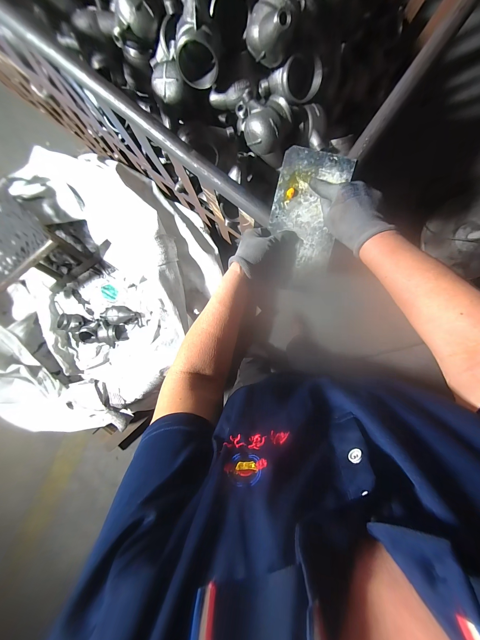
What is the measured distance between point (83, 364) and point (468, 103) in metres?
2.086

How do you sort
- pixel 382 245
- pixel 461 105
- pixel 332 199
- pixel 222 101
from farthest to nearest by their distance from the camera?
pixel 461 105
pixel 222 101
pixel 332 199
pixel 382 245

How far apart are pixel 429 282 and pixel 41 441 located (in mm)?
1715

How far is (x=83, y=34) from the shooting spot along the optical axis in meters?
0.496

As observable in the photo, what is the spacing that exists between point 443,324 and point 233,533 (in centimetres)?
29.2

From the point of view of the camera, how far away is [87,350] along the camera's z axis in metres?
1.112

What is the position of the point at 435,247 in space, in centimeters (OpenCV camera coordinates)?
(89.8, -33.2, 111.4)

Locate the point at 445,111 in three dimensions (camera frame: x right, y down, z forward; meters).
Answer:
(0.934, -0.949, 1.101)

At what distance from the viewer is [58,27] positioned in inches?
20.33

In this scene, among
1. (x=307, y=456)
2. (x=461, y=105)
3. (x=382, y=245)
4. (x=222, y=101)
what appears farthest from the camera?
(x=461, y=105)

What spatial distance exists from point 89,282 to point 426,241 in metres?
1.553

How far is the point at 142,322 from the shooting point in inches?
44.31

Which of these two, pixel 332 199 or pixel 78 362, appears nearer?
pixel 332 199

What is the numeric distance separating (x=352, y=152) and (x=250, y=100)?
0.219m

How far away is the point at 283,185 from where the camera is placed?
16.30 inches

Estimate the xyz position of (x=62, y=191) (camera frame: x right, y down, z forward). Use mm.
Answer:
(-661, -478, 904)

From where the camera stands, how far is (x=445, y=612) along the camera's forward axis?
11.1 centimetres

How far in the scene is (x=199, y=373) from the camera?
1.074ft

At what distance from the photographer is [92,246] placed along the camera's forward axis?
105.9 cm

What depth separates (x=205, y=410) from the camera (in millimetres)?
281

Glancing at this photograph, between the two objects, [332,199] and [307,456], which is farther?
[332,199]

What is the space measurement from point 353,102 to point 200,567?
0.915m

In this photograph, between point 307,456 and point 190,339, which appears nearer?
point 307,456
